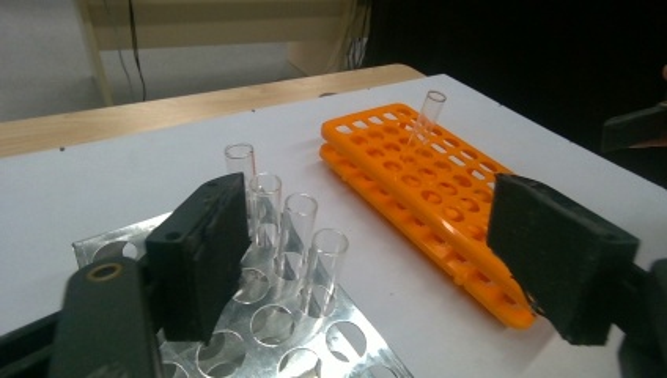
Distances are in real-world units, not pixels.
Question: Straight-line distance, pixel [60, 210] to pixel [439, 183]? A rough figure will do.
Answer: 31 cm.

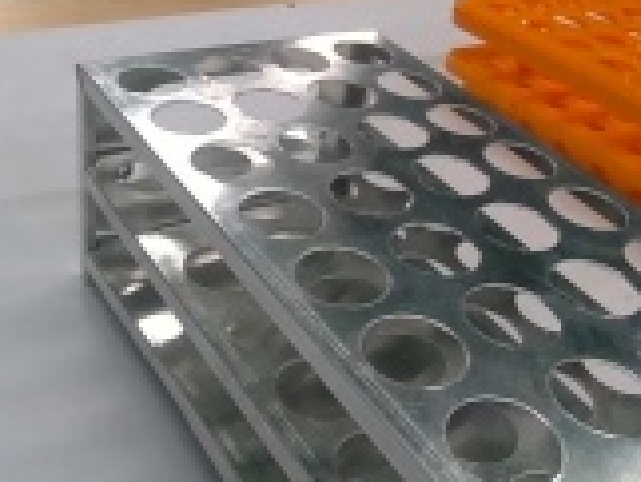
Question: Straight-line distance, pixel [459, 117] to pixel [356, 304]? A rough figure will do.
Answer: 10 cm.

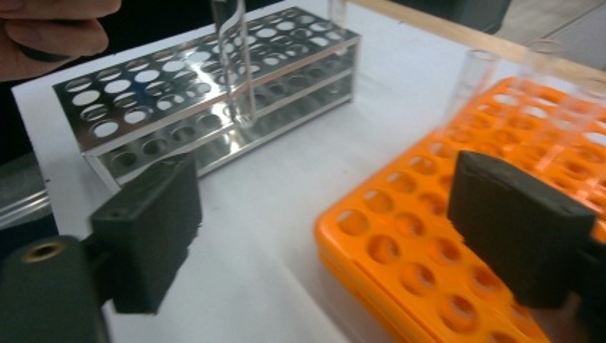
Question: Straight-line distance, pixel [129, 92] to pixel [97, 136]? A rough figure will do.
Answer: 5 cm.

